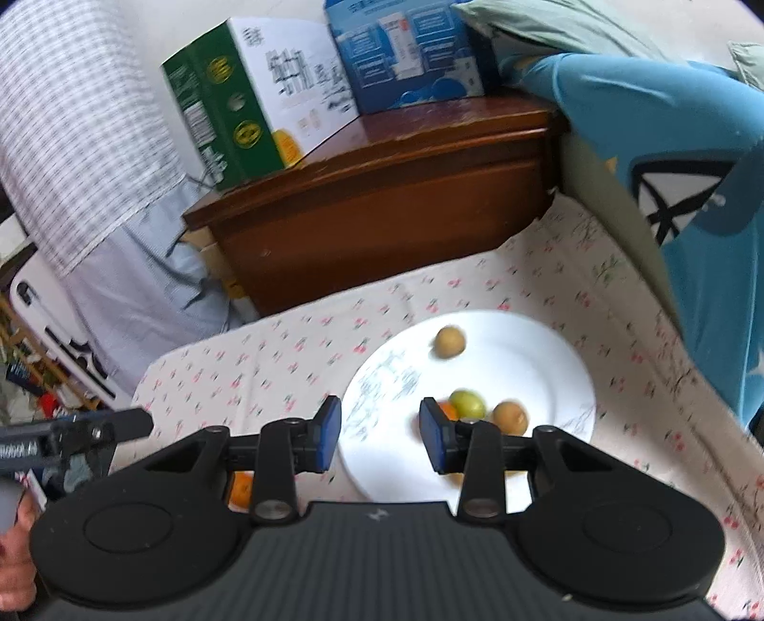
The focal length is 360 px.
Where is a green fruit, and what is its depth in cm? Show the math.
Position in the image: (468, 404)
Opposite edges: (451, 404), (485, 404)
Apparent size = 485 − 451 = 34 px
Real size ≈ 2.5 cm
Distance = focal length × real size / apparent size = 360 × 2.5 / 34 = 26.5 cm
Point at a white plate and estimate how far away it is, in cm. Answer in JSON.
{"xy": [513, 357], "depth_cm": 29.4}
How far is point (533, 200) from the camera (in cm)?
37.6
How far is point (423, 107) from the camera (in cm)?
47.1
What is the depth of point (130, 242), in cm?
54.0
